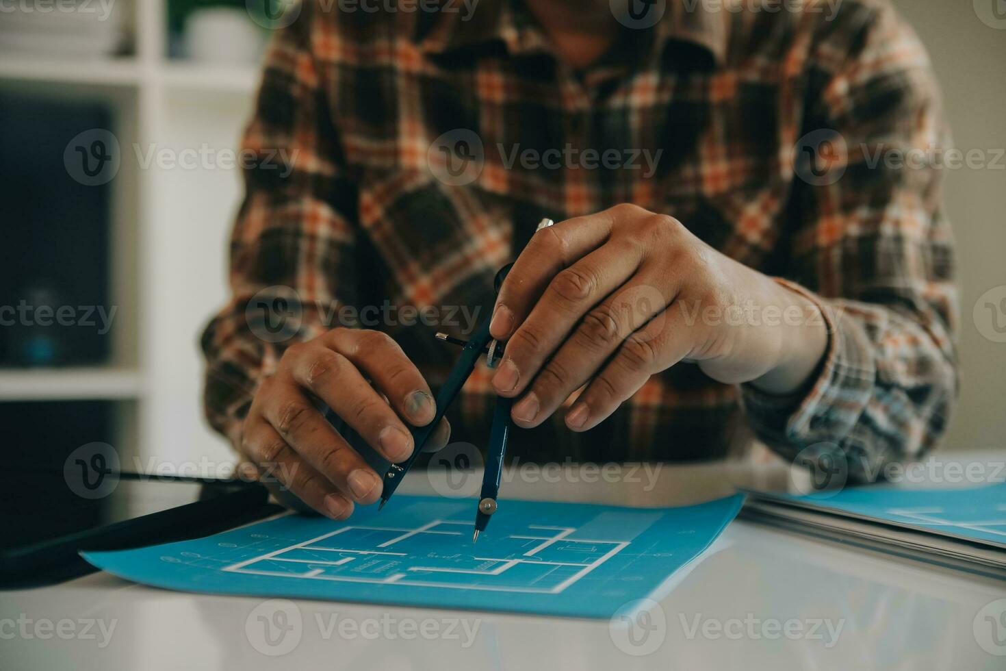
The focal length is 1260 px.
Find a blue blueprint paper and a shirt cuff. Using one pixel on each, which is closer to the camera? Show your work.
Blue blueprint paper: pixel (445, 555), depth ≈ 54.6 cm
Shirt cuff: pixel (824, 392), depth ≈ 72.6 cm
Comparison: 54.6 < 72.6
Closer to the camera: blue blueprint paper
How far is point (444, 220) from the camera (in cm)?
96.0
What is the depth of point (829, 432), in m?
0.760
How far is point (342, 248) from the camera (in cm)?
96.0
